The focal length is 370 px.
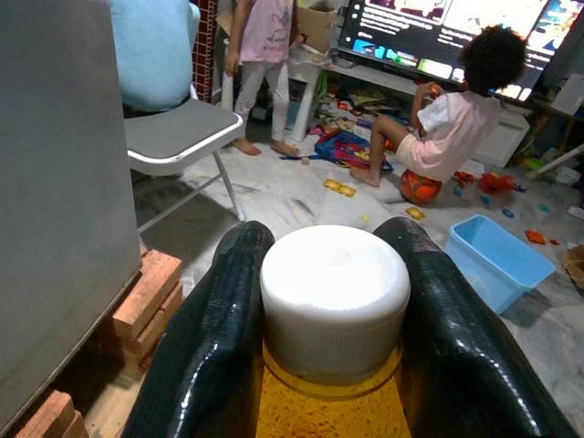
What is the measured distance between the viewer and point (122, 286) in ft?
2.439

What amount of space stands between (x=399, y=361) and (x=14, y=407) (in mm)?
672

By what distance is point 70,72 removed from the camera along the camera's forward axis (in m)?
0.471

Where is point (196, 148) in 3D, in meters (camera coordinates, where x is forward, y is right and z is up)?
(0.891, -0.232, 0.161)

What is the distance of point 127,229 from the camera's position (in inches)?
27.94

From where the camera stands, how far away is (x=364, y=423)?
8.0 centimetres

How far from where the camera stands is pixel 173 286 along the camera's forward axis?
34.49 inches

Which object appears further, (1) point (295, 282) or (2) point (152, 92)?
(2) point (152, 92)

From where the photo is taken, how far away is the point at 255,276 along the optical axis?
0.234 feet

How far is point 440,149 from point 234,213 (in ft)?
2.730

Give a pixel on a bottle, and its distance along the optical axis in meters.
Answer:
(330, 316), 0.060 meters

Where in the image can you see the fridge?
[64, 183]

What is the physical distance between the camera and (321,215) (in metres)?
1.443

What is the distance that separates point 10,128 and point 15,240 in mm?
140

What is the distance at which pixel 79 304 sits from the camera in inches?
24.32

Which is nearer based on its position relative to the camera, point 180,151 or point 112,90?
point 112,90

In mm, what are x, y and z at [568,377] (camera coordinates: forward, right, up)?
(1112, 831, -489)

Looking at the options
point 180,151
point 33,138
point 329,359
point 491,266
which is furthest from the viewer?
point 491,266

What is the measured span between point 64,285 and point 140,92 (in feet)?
1.855
